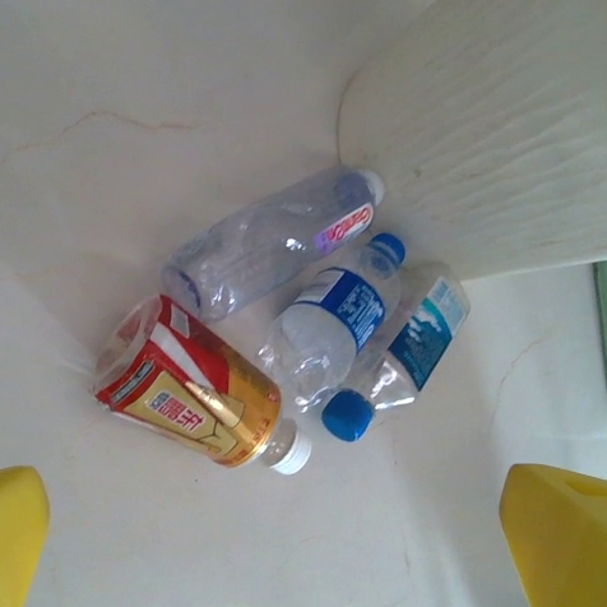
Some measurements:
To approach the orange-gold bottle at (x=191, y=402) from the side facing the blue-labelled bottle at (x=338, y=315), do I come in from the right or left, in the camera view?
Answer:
right
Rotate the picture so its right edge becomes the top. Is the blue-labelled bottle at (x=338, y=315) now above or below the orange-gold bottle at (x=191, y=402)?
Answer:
above
